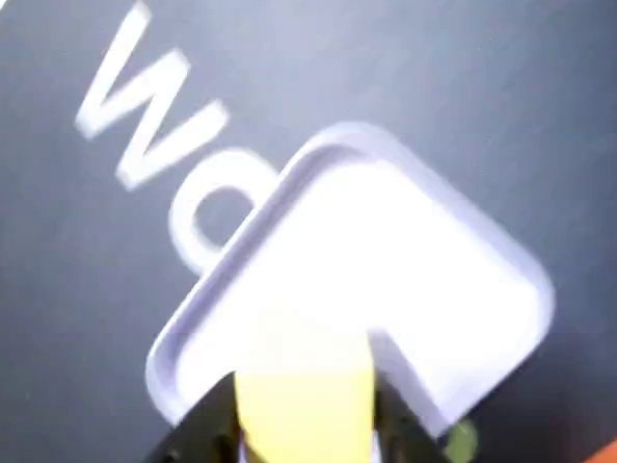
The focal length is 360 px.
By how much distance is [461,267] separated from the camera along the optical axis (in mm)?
117

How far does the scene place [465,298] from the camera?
0.386 ft

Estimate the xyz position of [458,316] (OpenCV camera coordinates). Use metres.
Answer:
(0.050, 0.028, 0.119)

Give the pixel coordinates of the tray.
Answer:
(337, 150)

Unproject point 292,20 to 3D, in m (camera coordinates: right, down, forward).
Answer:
(-0.005, -0.068, 0.119)

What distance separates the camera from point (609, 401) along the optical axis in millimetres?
112

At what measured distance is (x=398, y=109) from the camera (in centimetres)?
11.5

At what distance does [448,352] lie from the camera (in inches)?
4.74

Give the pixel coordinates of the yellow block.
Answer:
(306, 404)

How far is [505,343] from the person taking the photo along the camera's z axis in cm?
11.7

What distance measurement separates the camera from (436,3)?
0.109 metres

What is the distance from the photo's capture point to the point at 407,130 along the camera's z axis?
115 mm
